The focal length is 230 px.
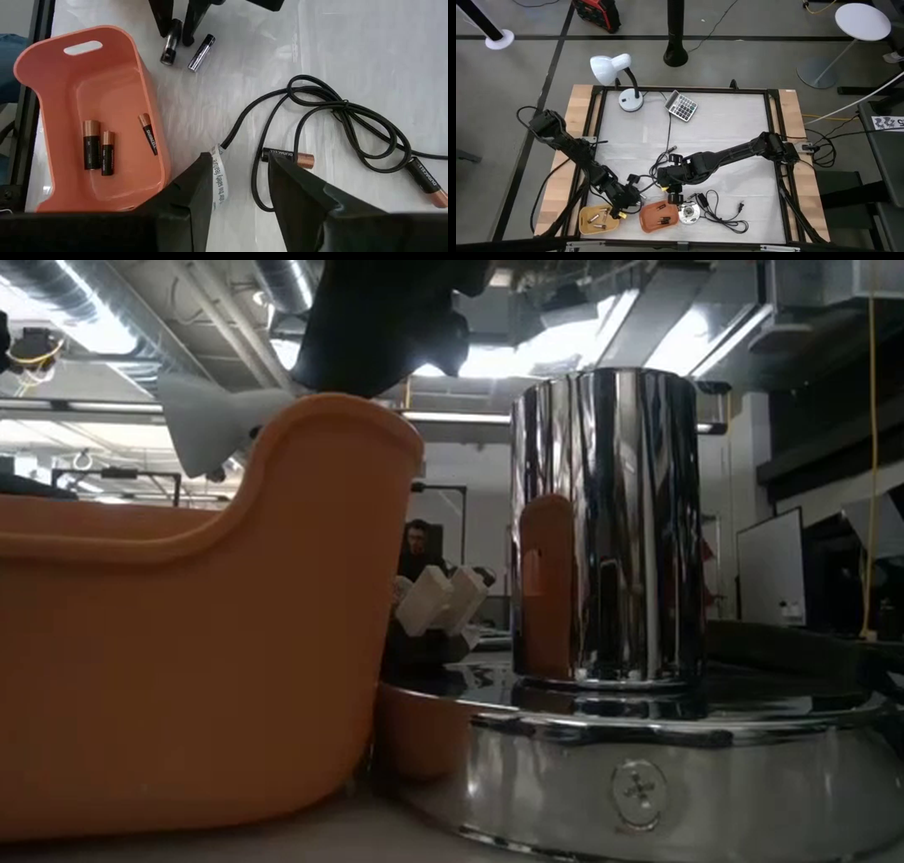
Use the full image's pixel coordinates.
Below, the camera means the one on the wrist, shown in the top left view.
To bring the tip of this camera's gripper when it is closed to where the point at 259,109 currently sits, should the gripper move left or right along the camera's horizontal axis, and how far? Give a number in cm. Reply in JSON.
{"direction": "right", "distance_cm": 2.7}

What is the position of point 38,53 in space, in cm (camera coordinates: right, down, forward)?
(-15.8, -6.2, 19.2)

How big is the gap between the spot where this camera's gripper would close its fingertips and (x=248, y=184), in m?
0.13

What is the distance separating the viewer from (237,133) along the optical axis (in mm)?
238

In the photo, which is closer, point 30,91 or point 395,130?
point 395,130

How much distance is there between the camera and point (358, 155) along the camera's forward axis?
0.732ft

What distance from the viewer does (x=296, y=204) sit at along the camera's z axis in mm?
79

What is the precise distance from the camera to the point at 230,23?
256 millimetres

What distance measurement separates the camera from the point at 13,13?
0.28m

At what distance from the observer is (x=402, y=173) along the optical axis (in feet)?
0.72

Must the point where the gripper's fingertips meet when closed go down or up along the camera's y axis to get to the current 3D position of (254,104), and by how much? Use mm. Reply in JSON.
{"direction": "up", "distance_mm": 41}

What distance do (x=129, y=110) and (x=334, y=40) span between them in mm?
232

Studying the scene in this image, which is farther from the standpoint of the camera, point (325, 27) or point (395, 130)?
point (325, 27)

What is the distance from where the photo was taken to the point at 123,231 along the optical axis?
0.04m

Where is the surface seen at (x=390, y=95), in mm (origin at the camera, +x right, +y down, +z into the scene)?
(173, -31, 233)

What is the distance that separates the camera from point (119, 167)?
0.23m

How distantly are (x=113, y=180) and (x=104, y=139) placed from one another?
42 mm

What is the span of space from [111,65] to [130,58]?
0.02 meters

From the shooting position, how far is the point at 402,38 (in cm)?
24.2

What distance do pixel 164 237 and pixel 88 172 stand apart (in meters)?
0.23

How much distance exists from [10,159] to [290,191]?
0.29 m

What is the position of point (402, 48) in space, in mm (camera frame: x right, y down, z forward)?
(190, -82, 240)

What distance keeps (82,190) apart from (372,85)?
1.012 feet

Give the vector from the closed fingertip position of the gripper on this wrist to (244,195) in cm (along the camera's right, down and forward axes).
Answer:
(1.1, 5.1, 11.8)
